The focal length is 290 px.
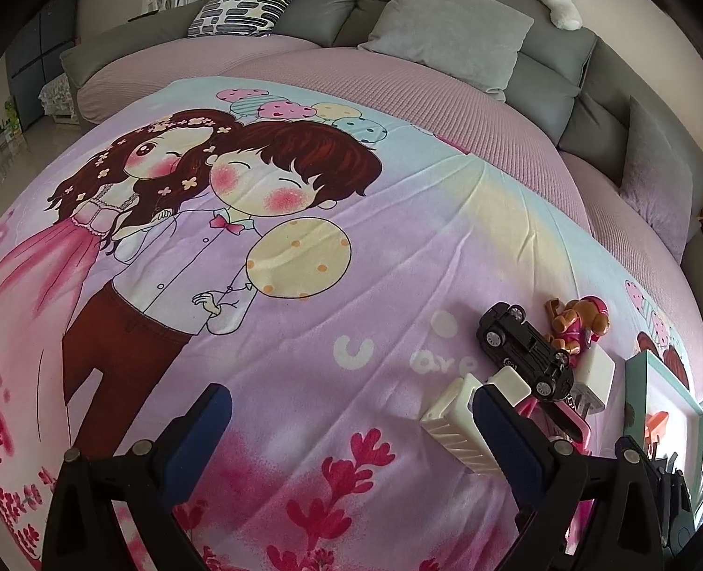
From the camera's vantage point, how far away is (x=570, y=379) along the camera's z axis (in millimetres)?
132

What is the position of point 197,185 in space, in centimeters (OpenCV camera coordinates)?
(-12.0, -8.1, 19.3)

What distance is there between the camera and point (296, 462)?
0.370 ft

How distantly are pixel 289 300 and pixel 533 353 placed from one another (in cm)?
14.9

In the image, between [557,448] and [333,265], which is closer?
[557,448]

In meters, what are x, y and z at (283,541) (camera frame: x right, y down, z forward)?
(-0.031, 0.114, 0.088)

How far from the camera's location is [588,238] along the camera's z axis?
0.942 feet

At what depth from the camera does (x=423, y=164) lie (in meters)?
0.261

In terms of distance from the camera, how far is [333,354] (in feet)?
0.484

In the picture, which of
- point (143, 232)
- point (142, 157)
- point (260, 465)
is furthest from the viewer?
point (142, 157)

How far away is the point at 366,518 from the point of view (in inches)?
4.04

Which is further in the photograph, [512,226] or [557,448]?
[512,226]

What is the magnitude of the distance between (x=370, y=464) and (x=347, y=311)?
8.4 cm

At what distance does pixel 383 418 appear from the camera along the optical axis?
13.3 centimetres

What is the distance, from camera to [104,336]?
0.120m

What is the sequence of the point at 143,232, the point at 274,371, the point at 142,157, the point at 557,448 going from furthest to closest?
the point at 142,157 → the point at 143,232 → the point at 274,371 → the point at 557,448

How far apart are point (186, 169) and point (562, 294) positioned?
1.134 ft

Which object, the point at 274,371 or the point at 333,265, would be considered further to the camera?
the point at 333,265

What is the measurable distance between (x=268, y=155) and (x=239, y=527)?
0.839 feet

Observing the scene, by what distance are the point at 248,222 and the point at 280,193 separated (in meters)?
0.035

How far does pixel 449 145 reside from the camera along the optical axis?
311mm

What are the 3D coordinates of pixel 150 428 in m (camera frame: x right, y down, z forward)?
(-0.100, 0.069, 0.103)

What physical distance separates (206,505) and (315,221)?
18.1 centimetres
